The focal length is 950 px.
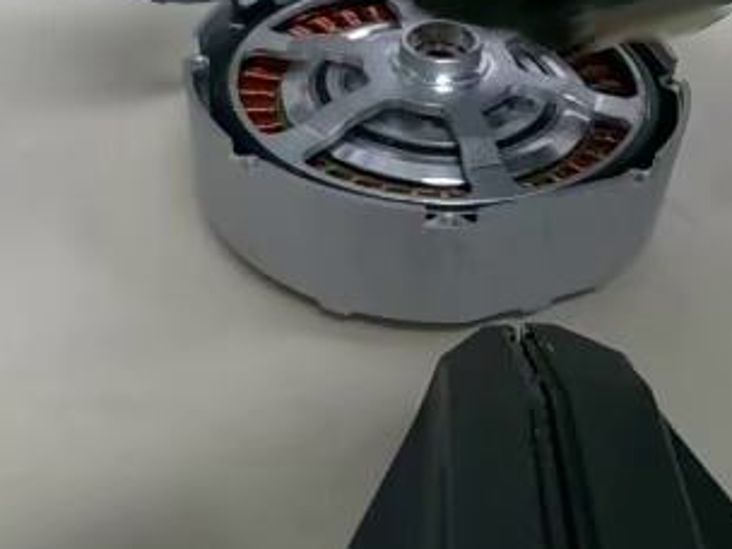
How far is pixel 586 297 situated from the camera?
17.5 cm

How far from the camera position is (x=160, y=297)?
174 mm

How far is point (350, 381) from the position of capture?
15.9cm

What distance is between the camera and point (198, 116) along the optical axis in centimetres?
16.8

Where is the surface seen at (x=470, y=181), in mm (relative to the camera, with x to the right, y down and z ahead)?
(18, -16, 160)

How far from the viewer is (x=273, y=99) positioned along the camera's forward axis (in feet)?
0.61

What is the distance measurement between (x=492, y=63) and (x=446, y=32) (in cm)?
1.1

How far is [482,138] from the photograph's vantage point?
6.63 inches

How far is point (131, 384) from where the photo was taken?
0.16 meters

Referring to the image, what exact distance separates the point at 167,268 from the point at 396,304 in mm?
45

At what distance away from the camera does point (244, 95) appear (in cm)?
18.3

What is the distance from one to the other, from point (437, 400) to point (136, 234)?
0.12 m

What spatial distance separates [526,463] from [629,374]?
0.02 m

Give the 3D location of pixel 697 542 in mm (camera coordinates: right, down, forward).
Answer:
(22, 18, 63)

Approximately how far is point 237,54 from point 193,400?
71 mm

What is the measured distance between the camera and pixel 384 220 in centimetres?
15.3

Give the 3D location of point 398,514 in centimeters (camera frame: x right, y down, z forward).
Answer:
(0.2, 1.8, 7.1)
